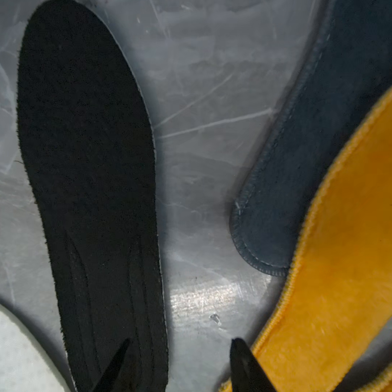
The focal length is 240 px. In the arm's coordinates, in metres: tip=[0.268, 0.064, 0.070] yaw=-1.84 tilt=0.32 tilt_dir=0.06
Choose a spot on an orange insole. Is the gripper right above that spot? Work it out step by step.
Orange insole: pixel (370, 212)
Going straight down, the gripper lands at: (196, 281)
Gap right in the picture: about 0.095 m
Gap up in the picture: about 0.045 m
Picture right, in the arm's axes = (cos(yaw), sin(yaw)) = (cos(-1.84), sin(-1.84)) = (-0.266, -0.964)
Picture up, in the arm's axes = (-sin(yaw), cos(yaw)) = (0.964, -0.266)
Move = gap right * picture right + gap up * picture up = 0.095 * (-0.266, -0.964) + 0.045 * (0.964, -0.266) = (0.018, -0.104) m
New position = tip + move = (0.268, 0.064) + (0.018, -0.104) = (0.286, -0.040) m
Distance to move = sqrt(0.018^2 + (-0.104)^2) = 0.106 m
Lined up (within 0.02 m)? 0.106 >= 0.02, so no
